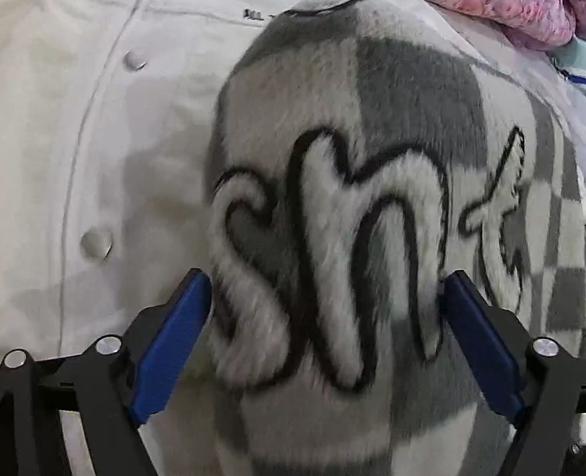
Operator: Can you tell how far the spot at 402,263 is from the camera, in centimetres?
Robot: 10 cm.
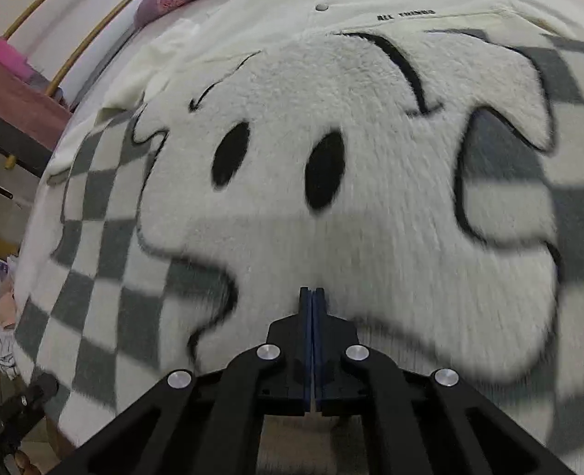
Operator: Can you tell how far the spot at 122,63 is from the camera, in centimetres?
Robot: 53 cm.
